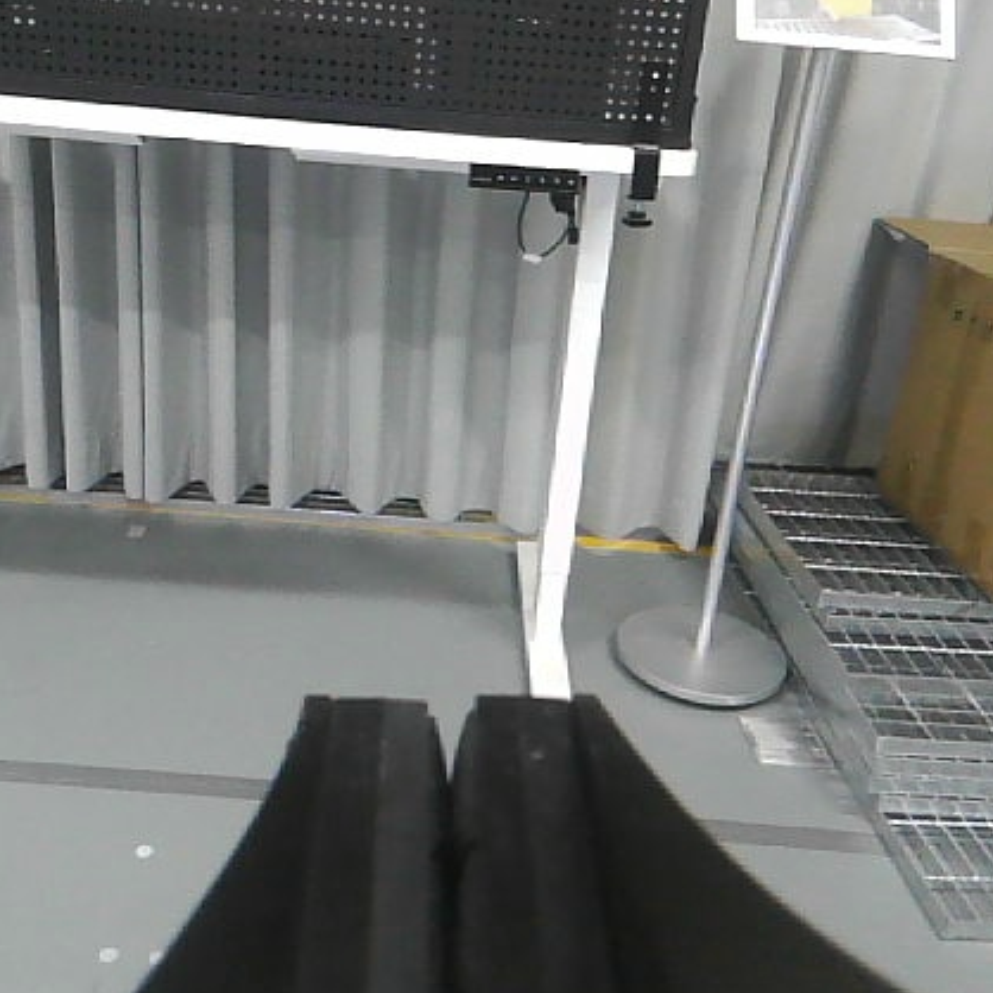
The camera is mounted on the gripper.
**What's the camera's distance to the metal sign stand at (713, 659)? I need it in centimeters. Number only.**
192.6

